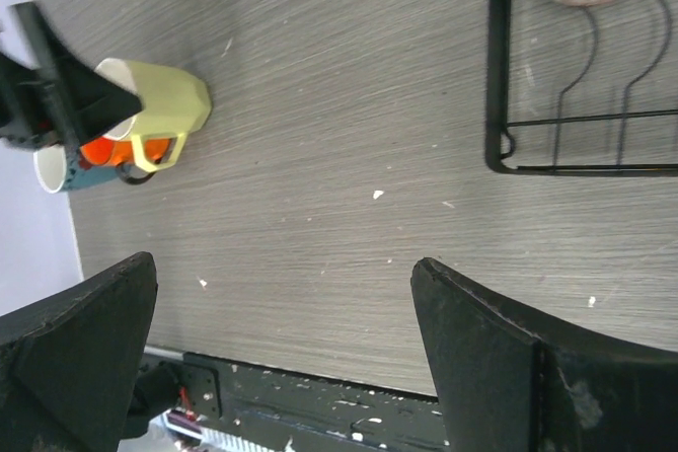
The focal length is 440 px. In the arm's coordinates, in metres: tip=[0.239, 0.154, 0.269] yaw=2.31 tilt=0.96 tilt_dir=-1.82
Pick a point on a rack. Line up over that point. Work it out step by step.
Rack: pixel (605, 106)
Spot straight below the gripper: (484, 204)
Error right in the picture ≈ 0.075 m
Error up in the picture ≈ 0.071 m
Picture right, in the arm's axes = (cos(yaw), sin(yaw)) = (cos(2.31), sin(2.31)) = (-0.674, 0.739)
Picture up, in the arm's axes = (-sin(yaw), cos(yaw)) = (-0.739, -0.674)
Move = error right * picture right + error up * picture up = 0.075 * (-0.674, 0.739) + 0.071 * (-0.739, -0.674) = (-0.103, 0.008) m
Goal = tip + move = (0.239, 0.154) + (-0.103, 0.008) = (0.136, 0.162) m
Length of the move = sqrt((-0.103)^2 + 0.008^2) = 0.103 m
Lined up before the move (within 0.02 m)? 0.103 >= 0.02, so no
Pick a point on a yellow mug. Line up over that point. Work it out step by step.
Yellow mug: pixel (169, 89)
Spot straight below the gripper: (484, 204)
Error right in the picture ≈ -0.301 m
Error up in the picture ≈ 0.109 m
Picture right, in the arm's axes = (cos(yaw), sin(yaw)) = (cos(2.31), sin(2.31)) = (-0.674, 0.739)
Picture up, in the arm's axes = (-sin(yaw), cos(yaw)) = (-0.739, -0.674)
Move = error right * picture right + error up * picture up = -0.301 * (-0.674, 0.739) + 0.109 * (-0.739, -0.674) = (0.122, -0.296) m
Goal = tip + move = (0.239, 0.154) + (0.122, -0.296) = (0.361, -0.142) m
Length of the move = sqrt(0.122^2 + (-0.296)^2) = 0.320 m
Lined up before the move (within 0.02 m)? 0.320 >= 0.02, so no
